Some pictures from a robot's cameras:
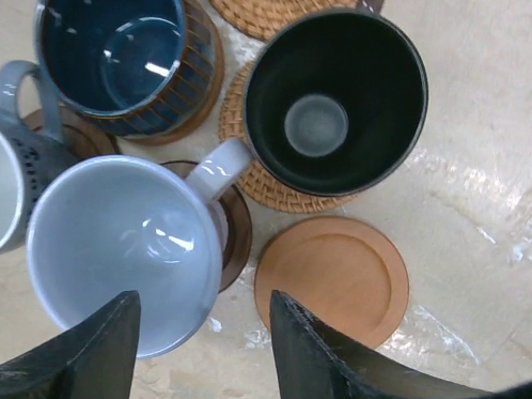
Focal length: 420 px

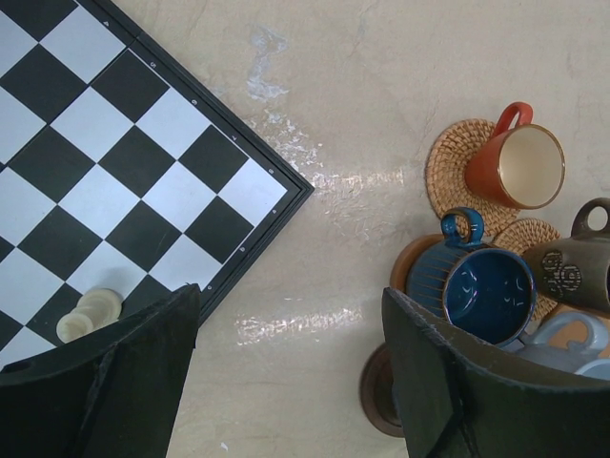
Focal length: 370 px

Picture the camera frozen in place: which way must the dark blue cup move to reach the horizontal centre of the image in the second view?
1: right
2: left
2
